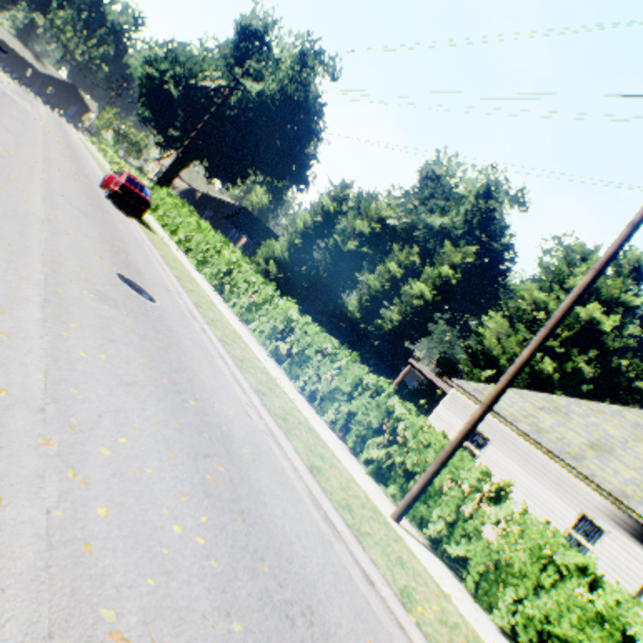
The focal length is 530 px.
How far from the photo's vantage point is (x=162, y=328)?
1042 cm

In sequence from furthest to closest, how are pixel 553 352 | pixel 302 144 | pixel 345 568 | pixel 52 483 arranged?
pixel 302 144
pixel 553 352
pixel 345 568
pixel 52 483

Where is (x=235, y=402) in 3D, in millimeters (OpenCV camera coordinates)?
(-1559, 1449, 9594)

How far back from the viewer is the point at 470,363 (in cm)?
5057

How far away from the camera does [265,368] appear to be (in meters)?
14.2

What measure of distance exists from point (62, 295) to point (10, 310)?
182 centimetres

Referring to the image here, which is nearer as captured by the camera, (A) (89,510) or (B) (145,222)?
(A) (89,510)

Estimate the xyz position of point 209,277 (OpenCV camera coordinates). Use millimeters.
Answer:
(-5034, -1979, 23560)

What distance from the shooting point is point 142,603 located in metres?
3.50

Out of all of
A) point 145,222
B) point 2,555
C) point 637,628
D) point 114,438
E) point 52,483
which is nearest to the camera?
point 2,555

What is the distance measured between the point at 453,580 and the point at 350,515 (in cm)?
252

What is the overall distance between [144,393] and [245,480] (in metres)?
1.68

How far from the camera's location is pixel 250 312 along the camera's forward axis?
19.2 metres

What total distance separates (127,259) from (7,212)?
16.0ft

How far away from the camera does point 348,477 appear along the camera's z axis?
10.2 meters

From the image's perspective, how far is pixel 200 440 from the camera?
6.73m

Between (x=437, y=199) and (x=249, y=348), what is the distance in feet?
176

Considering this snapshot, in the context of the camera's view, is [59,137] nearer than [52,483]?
No

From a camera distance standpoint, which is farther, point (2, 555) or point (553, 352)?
point (553, 352)

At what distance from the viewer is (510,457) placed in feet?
65.4

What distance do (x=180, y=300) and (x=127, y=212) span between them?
1313cm

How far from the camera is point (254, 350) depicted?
15605 mm

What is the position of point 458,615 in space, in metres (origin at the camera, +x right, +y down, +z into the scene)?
(1.93, 4.15, 7.67)
